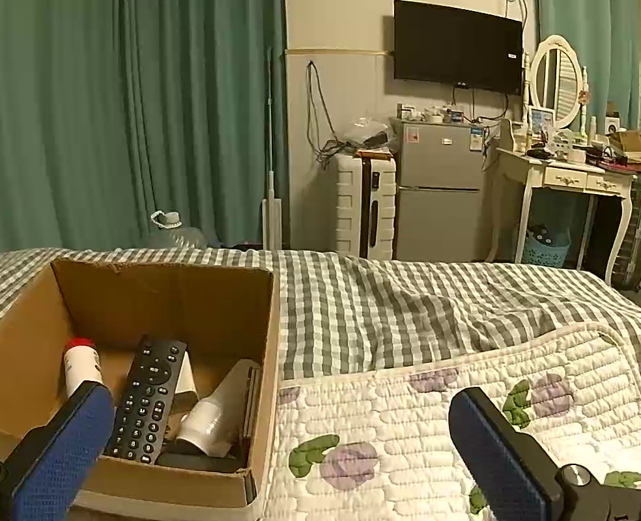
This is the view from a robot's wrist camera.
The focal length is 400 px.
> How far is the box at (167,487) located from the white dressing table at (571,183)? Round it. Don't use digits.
seven feet
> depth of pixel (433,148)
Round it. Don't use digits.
six feet
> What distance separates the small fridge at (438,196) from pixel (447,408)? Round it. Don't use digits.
five feet
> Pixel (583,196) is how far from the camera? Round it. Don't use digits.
seven feet
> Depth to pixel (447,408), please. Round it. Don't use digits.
one foot
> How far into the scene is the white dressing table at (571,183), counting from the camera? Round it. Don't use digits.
five feet
